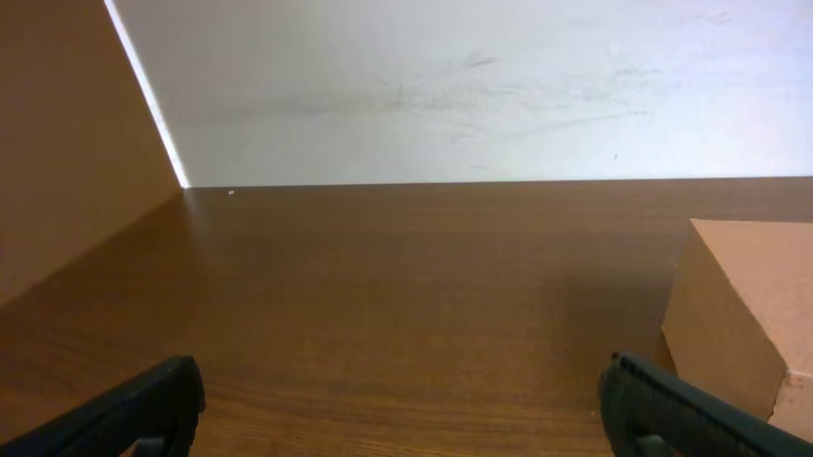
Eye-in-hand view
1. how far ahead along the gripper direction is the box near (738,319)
0.100 meters
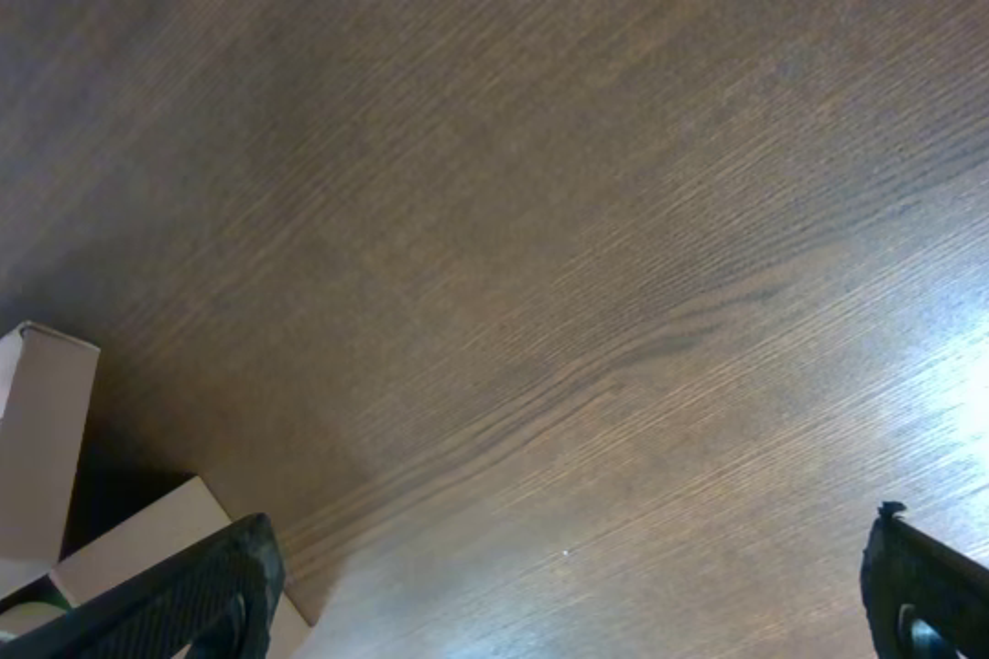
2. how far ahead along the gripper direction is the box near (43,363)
0.230 meters
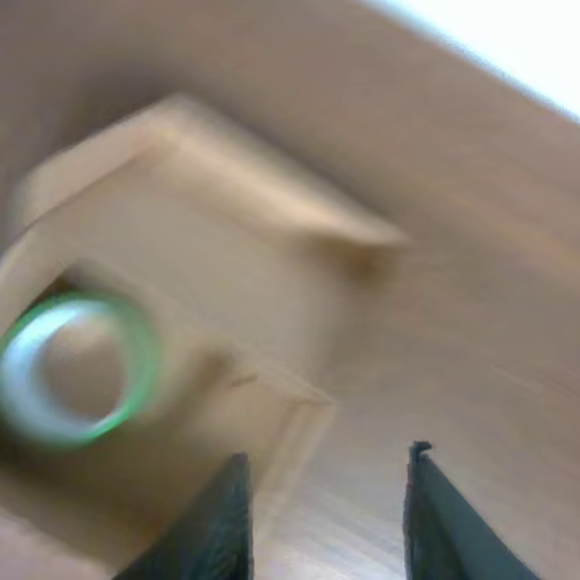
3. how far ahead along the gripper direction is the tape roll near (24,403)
0.226 meters
